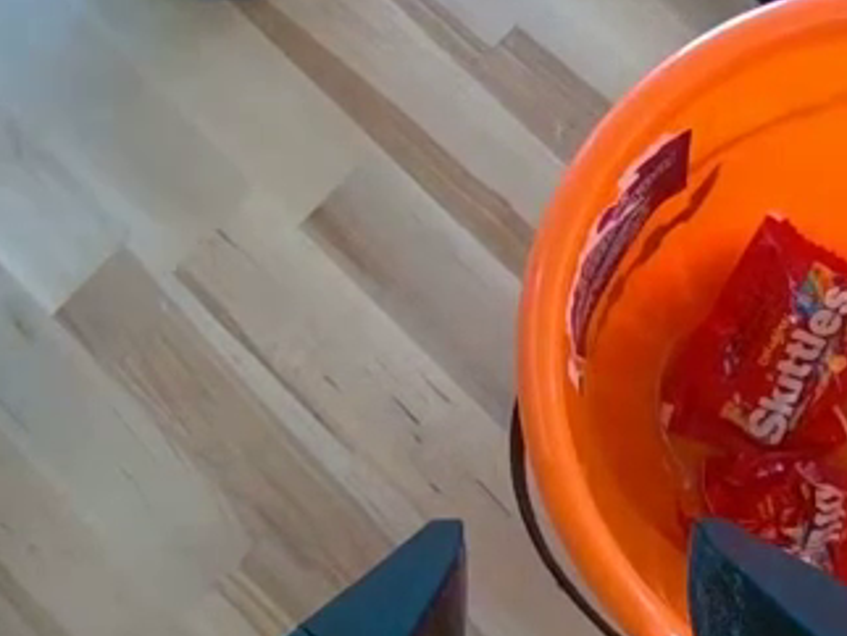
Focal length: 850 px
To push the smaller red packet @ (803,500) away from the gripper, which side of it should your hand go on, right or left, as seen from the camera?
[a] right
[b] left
[b] left
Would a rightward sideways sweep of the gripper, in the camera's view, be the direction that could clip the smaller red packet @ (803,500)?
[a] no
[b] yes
[b] yes
